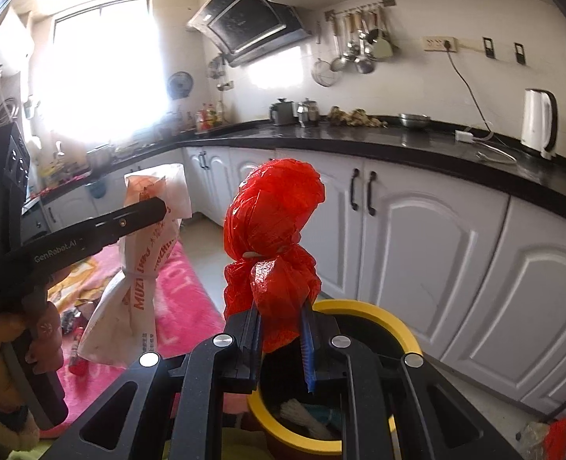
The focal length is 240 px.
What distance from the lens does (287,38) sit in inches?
43.50

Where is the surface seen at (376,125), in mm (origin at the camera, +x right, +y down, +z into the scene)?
(406, -458, 920)

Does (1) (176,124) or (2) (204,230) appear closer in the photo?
(2) (204,230)

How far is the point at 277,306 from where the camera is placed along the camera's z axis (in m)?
0.10

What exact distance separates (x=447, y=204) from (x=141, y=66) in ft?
8.66

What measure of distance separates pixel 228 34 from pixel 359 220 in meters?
1.67

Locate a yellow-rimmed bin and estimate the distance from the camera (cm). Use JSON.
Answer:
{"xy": [362, 308], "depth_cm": 39.0}

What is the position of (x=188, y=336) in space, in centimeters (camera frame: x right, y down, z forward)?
(-14.1, 15.9, 31.4)

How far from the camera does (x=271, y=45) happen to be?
4.033ft

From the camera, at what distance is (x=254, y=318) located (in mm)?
95

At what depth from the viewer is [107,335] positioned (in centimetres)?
13.4

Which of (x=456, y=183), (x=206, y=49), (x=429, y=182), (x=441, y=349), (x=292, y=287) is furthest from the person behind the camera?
(x=206, y=49)

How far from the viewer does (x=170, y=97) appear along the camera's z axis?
6.353 feet

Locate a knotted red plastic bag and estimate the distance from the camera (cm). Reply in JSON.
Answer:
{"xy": [272, 222], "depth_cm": 12.1}

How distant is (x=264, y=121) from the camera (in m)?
1.64

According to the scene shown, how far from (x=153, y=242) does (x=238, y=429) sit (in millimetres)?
361

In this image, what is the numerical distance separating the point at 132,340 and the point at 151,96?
8.142ft

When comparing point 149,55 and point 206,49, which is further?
point 206,49

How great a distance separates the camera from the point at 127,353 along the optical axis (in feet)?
0.46
